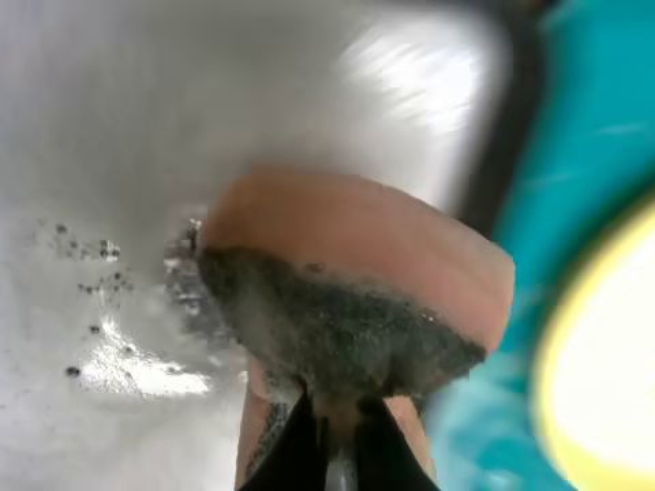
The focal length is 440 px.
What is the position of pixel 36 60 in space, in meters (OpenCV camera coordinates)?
(-0.094, -0.059, 0.144)

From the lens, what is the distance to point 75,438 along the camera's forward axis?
0.653 ft

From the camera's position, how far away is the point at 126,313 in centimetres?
17.8

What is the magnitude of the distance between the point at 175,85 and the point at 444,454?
0.678 ft

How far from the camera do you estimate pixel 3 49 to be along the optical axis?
14.2cm

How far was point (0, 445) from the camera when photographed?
0.197 m

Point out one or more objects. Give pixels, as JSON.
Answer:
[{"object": "sponge", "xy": [359, 295]}]

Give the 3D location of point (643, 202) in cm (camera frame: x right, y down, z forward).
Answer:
(13.1, -1.8, 17.8)

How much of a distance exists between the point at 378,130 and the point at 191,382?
131mm

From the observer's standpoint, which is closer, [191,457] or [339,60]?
[339,60]

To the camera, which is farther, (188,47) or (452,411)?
(452,411)

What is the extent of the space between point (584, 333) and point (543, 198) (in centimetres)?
7.1

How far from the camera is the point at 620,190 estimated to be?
17.6 cm

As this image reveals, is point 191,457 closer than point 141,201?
No

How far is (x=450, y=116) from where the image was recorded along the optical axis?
15.9 centimetres

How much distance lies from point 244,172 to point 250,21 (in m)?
0.050

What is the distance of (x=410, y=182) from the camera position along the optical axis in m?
0.166

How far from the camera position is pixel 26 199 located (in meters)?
0.159
